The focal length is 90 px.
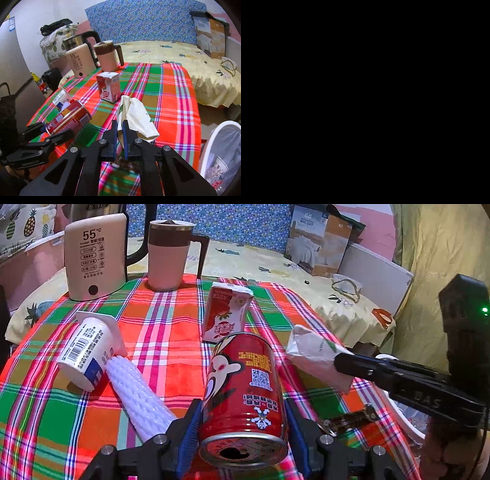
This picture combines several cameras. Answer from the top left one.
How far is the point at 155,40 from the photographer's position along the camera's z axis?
3.497ft

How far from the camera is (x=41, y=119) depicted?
0.271m

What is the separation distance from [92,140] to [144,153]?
0.148 m

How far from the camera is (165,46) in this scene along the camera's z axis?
870mm

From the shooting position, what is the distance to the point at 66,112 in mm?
145

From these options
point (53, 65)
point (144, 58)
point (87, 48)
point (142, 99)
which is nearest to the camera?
point (142, 99)

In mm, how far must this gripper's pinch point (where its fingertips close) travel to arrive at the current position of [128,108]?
34

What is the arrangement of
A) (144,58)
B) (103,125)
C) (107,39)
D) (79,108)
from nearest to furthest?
(79,108) → (103,125) → (144,58) → (107,39)

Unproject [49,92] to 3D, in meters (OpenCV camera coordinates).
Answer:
(-0.906, -0.096, 0.981)

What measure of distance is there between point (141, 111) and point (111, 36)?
1493 millimetres

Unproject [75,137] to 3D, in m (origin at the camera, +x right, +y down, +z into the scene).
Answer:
(-0.101, 0.090, 0.193)

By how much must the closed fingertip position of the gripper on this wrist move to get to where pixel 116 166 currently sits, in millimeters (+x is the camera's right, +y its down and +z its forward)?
(-4, 78, 3)

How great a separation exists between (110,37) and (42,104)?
4.376 feet

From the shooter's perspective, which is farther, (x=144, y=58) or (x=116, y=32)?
(x=116, y=32)

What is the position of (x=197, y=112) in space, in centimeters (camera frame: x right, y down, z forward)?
(19.5, 3.0, 16.4)

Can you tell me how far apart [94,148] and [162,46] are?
4.076 feet

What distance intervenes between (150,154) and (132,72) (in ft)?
1.091

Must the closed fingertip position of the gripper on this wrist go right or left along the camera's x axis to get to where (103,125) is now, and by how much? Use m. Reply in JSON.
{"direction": "left", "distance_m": 0.032}

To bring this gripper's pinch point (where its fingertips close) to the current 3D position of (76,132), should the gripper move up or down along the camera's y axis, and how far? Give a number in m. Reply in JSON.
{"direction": "down", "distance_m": 0.022}

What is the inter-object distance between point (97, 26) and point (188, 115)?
5.403ft

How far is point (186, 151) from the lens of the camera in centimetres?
11.5

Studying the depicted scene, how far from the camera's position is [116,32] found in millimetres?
1146

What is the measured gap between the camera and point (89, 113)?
0.161 m

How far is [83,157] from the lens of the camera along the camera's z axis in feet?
0.202

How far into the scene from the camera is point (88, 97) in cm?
29.9

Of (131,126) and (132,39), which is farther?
(132,39)

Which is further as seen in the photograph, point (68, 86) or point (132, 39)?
point (132, 39)
